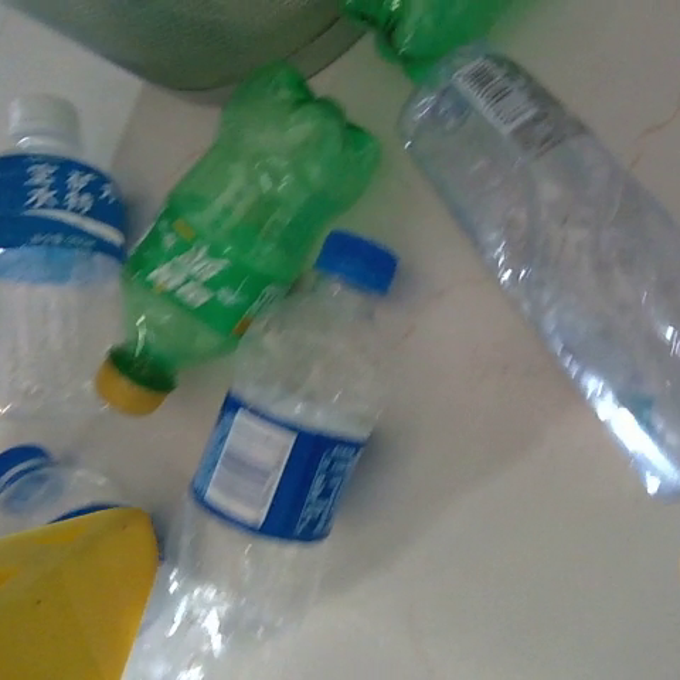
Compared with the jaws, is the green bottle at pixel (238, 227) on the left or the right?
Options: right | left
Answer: left
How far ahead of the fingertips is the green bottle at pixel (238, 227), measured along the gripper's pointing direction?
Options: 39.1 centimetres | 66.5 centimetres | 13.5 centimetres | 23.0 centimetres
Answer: 13.5 centimetres
